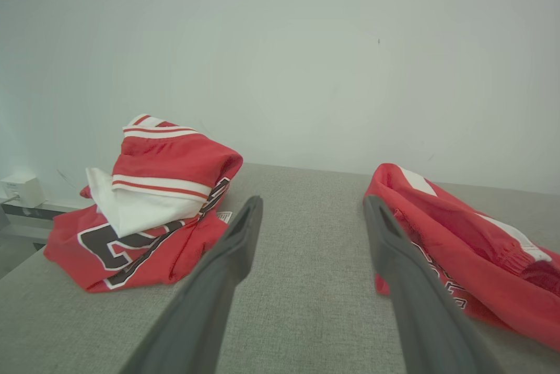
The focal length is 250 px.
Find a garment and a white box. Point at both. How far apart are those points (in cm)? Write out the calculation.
Garment: at (517, 286), depth ≈ 20.6 cm
White box: at (30, 191), depth ≈ 71.3 cm
Offset in the image plane ≈ 101.8 cm
Depth offset = 71.3 - 20.6 = 50.7 cm
Total distance = sqrt(offset in the image plane^2 + depth offset^2) = sqrt(101.8^2 + 50.7^2) = 113.7 cm
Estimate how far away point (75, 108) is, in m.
0.620
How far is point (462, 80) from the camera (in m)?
0.554
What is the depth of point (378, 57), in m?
0.543
